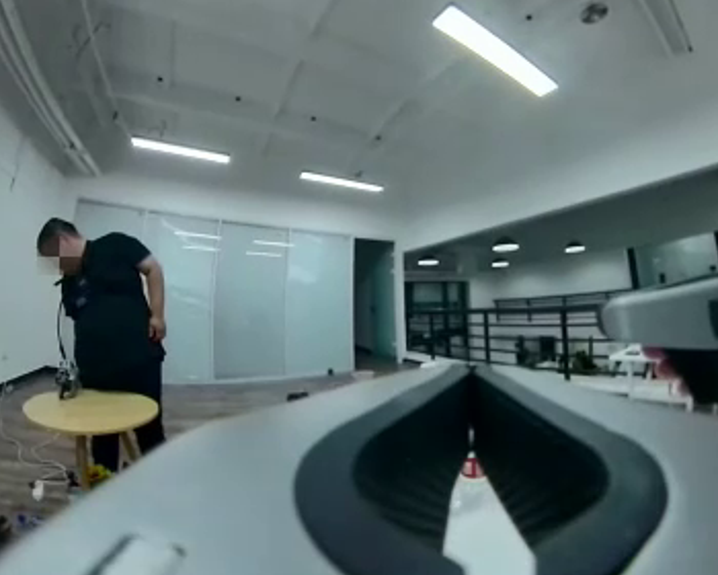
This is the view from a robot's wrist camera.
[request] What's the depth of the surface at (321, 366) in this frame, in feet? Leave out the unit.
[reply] 17.1
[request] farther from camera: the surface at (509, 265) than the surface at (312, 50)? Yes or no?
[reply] Yes
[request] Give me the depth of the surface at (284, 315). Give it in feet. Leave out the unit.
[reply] 16.5
